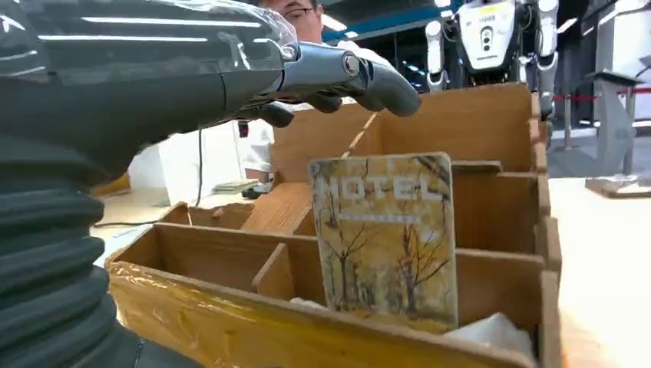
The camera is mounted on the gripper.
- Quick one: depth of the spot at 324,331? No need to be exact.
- 103 millimetres.
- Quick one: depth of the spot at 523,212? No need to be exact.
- 134 millimetres.
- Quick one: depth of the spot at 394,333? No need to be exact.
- 92 millimetres.
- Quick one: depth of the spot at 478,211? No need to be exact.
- 143 millimetres.
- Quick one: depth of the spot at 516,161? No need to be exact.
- 193 millimetres.
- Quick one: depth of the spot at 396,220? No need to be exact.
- 117 millimetres.
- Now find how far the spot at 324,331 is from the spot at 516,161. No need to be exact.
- 155 millimetres.
